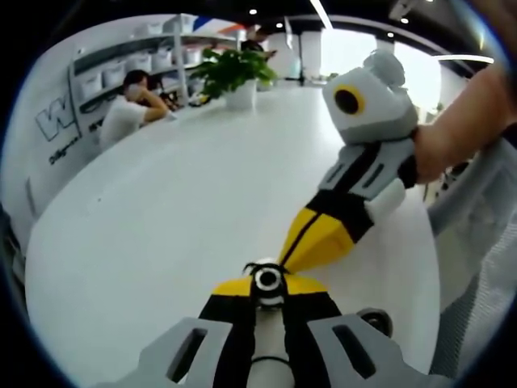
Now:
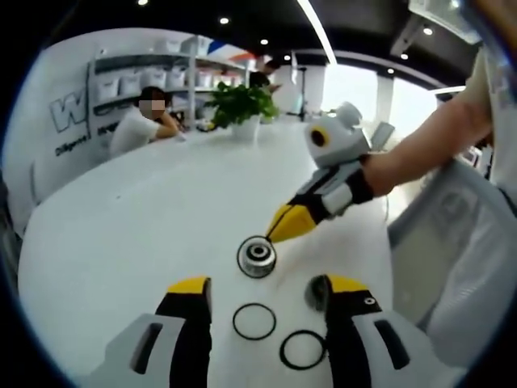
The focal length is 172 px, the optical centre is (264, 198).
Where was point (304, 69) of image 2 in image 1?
[299, 34]
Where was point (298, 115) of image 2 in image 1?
[297, 79]
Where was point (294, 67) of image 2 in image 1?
[288, 32]
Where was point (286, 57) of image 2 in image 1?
[278, 25]
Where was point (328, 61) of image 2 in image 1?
[323, 26]
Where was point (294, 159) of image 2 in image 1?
[301, 125]
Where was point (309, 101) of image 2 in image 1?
[307, 66]
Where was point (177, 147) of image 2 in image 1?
[167, 127]
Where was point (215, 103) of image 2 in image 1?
[203, 73]
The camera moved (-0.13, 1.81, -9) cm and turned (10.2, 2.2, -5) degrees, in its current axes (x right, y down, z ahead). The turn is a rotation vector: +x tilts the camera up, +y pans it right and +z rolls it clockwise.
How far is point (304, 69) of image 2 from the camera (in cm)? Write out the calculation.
Same point in image 1: (299, 34)
Lens distortion: too large to triangulate
Depth ≈ 161.3 cm
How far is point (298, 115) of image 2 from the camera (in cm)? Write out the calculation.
Same point in image 1: (297, 79)
Lens distortion: too large to triangulate
Depth ≈ 197.6 cm
